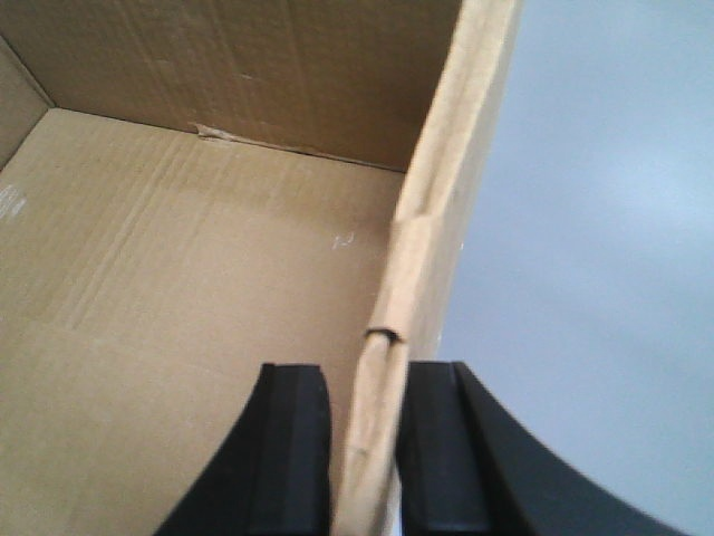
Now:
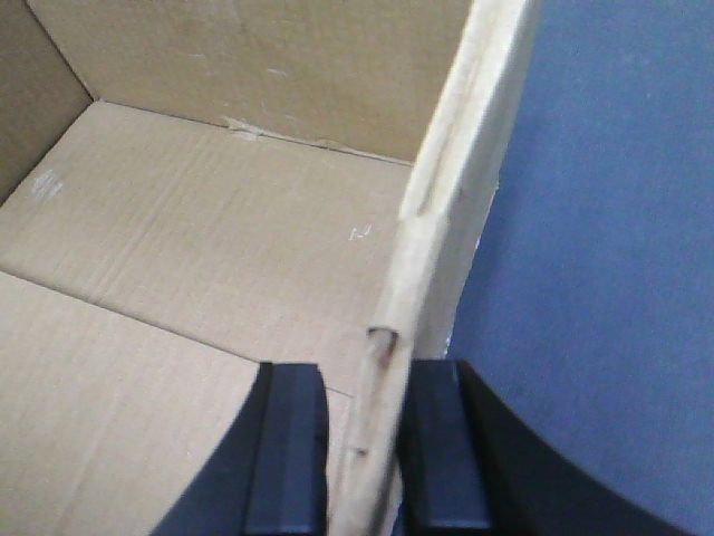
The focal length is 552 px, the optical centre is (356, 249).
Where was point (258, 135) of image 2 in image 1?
[230, 141]
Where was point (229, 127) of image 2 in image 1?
[198, 134]
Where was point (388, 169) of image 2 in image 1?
[367, 173]
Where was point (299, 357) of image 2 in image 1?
hidden
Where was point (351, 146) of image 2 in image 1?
[329, 149]
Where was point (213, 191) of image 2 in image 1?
[187, 201]
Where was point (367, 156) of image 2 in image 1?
[345, 159]
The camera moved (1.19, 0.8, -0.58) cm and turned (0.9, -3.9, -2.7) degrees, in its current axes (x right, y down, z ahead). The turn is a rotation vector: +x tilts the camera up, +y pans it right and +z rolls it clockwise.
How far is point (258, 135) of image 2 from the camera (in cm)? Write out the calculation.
Same point in image 1: (230, 141)
Lens distortion: small
With the camera's turn undone = (230, 141) rotated by (-0.9, 3.9, 2.7) degrees = (274, 146)
Shift in x = 274 - 258 = 16 px
Pixels from centre = 274 - 356 = -82 px
Depth = (focal length · move right - pixels from centre · move ahead) / shift = (552 · 1.19 - (-82) · (-0.58)) / 16 = (656.88 - 47.56) / 16 = 609.32 / 16 = 38.1 cm
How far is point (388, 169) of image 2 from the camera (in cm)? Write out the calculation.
Same point in image 1: (367, 173)
Lens distortion: small
With the camera's turn undone = (367, 173) rotated by (-0.9, 3.9, 2.7) degrees = (408, 183)
Shift in x = 408 - 388 = 20 px
Pixels from centre = 408 - 356 = 52 px
Depth = (focal length · move right - pixels from centre · move ahead) / shift = (552 · 1.19 - 52 · (-0.58)) / 20 = (656.88 - (-30.16)) / 20 = 687.04 / 20 = 34.4 cm
